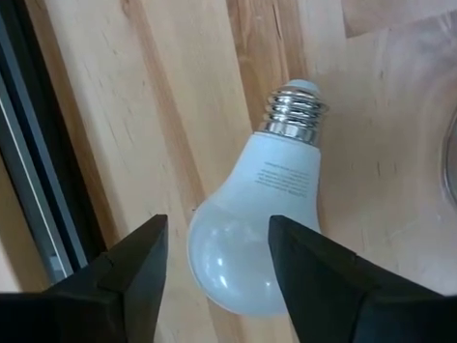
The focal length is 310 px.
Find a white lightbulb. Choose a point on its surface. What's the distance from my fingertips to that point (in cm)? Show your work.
Where the fingertips would meet: pixel (220, 228), depth ≈ 11.0 cm
White lightbulb: pixel (250, 224), depth ≈ 11.7 cm
Forward = object depth - fingertip depth = 11.7 - 11.0 = 0.7 cm
Right of the fingertips ≈ 1.2 cm
Down from the fingertips ≈ 0.0 cm
Distance = sqrt(forward^2 + right^2 + down^2) = sqrt(0.7^2 + 1.2^2 + 0.0^2) = 1.4 cm
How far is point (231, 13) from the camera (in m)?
0.139
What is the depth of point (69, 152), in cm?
18.1
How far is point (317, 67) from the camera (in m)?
0.136
